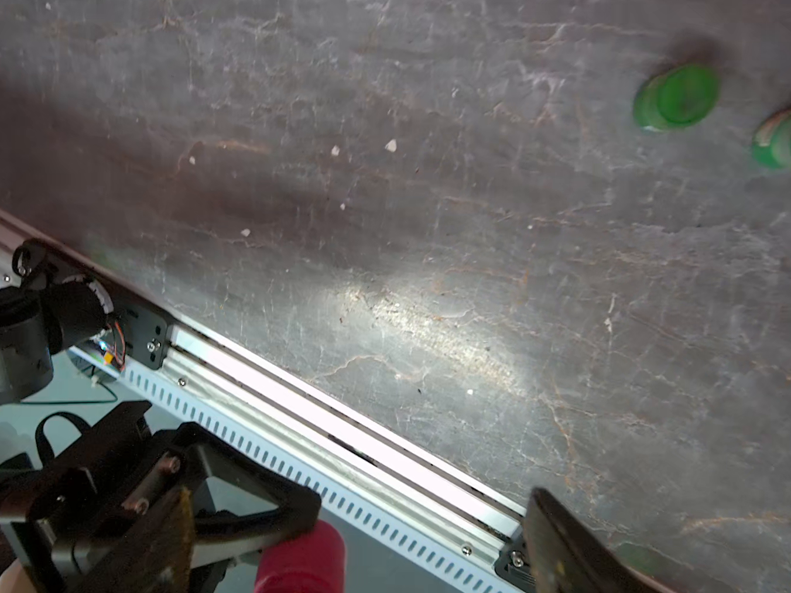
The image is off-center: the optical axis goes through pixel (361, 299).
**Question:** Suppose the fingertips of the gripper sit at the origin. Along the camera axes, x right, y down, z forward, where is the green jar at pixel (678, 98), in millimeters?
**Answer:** (189, -158, 140)

